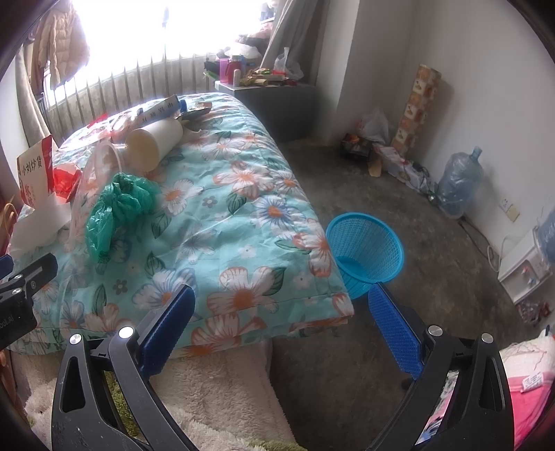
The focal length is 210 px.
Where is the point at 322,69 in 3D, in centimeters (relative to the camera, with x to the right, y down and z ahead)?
(28.1, -112.8, 118.3)

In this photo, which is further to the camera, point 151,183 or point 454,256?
point 454,256

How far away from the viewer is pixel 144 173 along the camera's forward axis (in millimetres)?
270

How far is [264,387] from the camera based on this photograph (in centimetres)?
20.0

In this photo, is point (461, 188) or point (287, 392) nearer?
point (287, 392)

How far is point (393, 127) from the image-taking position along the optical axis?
4.353ft

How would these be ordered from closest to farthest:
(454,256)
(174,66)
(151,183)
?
1. (151,183)
2. (454,256)
3. (174,66)

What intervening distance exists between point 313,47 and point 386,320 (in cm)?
171.4

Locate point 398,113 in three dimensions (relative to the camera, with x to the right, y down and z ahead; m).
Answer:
(0.932, -0.926, 1.352)

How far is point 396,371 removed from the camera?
51.8 centimetres

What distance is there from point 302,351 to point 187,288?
58.8 cm

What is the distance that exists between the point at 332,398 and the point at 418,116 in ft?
5.227

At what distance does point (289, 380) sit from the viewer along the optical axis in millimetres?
504

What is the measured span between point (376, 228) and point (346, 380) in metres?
0.508

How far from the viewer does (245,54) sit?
1199 mm

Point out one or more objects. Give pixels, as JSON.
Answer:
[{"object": "blue mesh basket", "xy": [364, 250]}]

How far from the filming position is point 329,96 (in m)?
1.235

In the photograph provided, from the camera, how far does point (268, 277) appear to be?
0.650 feet
